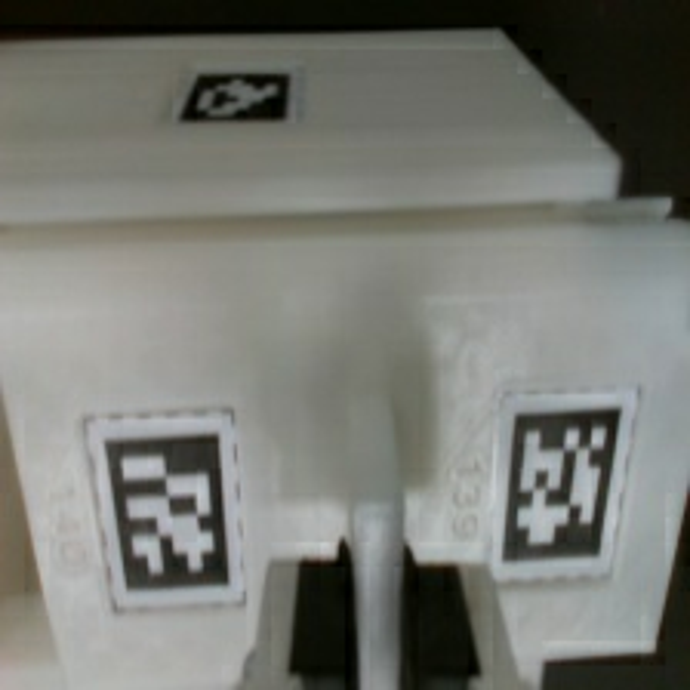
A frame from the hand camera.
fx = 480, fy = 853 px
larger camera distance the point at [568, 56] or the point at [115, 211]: point at [568, 56]
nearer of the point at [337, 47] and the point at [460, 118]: point at [460, 118]
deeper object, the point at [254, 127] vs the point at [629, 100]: point at [629, 100]
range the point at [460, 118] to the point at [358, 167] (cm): 2
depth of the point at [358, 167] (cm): 8
